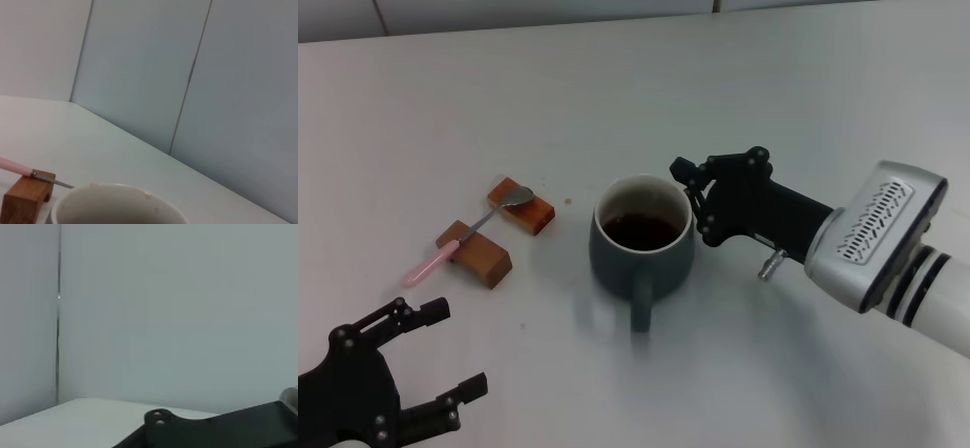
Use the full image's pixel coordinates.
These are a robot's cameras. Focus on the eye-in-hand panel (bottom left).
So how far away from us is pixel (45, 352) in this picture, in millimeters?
946

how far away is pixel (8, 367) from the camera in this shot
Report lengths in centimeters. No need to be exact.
86

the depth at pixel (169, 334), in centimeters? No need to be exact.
94

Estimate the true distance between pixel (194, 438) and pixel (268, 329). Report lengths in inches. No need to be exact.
19

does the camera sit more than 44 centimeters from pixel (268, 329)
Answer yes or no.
Yes.

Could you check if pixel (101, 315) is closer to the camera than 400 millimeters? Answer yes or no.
No.

